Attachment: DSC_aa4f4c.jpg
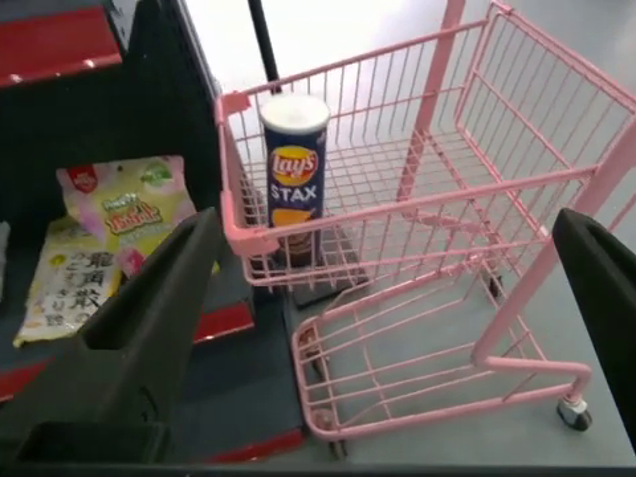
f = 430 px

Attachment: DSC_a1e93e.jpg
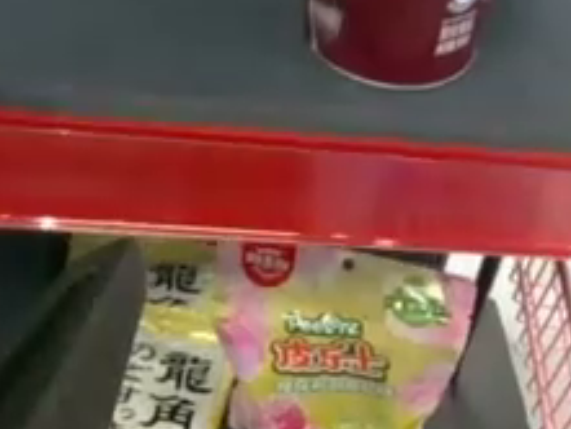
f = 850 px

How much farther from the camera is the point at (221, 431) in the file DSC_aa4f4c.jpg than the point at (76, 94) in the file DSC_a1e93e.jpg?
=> 64.3 centimeters
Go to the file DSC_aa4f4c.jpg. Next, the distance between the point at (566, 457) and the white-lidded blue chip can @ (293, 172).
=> Roughly 100.1 centimeters
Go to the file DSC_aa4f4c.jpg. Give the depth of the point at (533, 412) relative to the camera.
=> Roughly 105.9 centimeters
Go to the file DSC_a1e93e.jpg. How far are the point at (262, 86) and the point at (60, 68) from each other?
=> Roughly 6.6 centimeters
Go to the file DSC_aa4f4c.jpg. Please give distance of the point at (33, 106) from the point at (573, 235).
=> Roughly 78.5 centimeters
